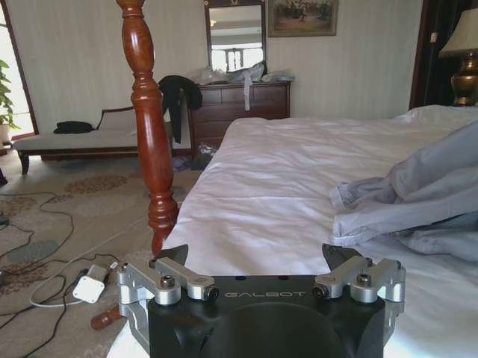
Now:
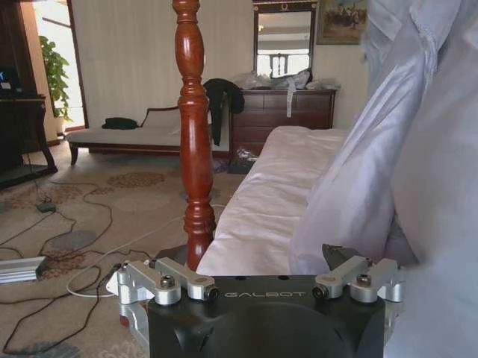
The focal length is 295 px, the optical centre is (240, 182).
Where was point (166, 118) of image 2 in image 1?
[123, 119]
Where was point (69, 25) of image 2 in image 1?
[4, 24]
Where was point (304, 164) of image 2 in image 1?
[261, 151]
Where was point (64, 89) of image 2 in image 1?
[6, 94]
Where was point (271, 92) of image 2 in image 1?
[228, 86]
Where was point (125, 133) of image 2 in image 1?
[79, 137]
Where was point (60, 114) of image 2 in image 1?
[5, 121]
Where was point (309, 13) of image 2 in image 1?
[259, 6]
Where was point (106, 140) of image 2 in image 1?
[59, 146]
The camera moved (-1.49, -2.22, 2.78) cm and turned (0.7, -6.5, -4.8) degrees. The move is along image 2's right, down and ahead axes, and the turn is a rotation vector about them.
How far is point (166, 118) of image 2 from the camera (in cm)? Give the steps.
Match in image 1: (123, 119)
Lens distortion: small
Corrected for the turn = (123, 119) rotated by (-0.7, 6.5, 4.8) degrees = (166, 117)
Disparity in y = 117 − 118 = -1 px, too small to triangulate
Depth by eye ≈ 388.7 cm
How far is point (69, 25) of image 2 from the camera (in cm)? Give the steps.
Match in image 1: (4, 24)
Lens distortion: small
Corrected for the turn = (4, 24) rotated by (-0.7, 6.5, 4.8) degrees = (68, 24)
Disparity in x = 68 − 69 = -1 px, too small to triangulate
Depth by eye ≈ 404.2 cm
